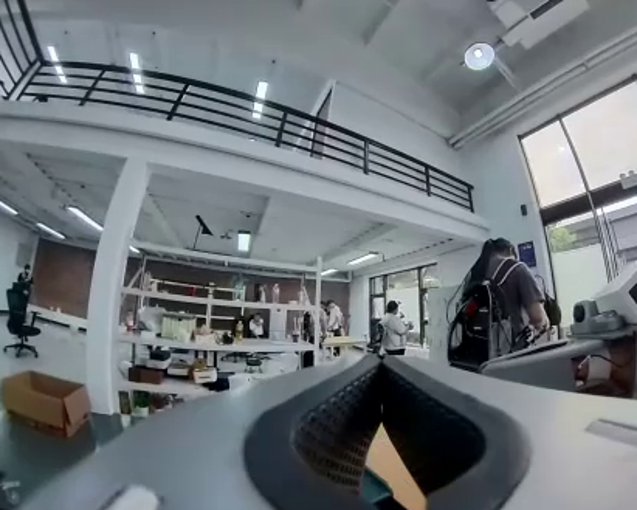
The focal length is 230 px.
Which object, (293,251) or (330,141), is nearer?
(330,141)

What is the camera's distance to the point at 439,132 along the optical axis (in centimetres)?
412.4

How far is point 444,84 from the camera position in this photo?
3781mm

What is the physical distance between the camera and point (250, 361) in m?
5.15

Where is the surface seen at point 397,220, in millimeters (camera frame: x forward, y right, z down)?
(3074, 1077, -476)

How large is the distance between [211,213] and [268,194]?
1632 mm

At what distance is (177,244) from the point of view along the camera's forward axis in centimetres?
553.2

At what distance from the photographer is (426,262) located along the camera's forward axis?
206.03 inches

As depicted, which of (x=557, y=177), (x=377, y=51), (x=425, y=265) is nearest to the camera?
(x=557, y=177)

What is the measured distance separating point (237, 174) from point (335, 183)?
1103mm

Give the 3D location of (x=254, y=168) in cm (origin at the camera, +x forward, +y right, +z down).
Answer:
(245.6, -70.0, -90.9)

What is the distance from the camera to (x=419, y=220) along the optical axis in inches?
123.67

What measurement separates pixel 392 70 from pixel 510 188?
339.0 centimetres

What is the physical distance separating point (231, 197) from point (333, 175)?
1519 mm

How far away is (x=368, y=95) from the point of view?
3.64m

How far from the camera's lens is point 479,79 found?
3363mm

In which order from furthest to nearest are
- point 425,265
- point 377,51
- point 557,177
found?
point 425,265, point 377,51, point 557,177

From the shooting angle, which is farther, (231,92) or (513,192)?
(513,192)

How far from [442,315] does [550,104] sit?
4878mm

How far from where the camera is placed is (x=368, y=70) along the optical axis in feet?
11.95

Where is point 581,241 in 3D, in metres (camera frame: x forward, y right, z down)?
(2.200, 4.058, -0.182)

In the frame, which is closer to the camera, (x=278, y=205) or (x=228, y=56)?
(x=278, y=205)

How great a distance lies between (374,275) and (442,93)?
5028mm
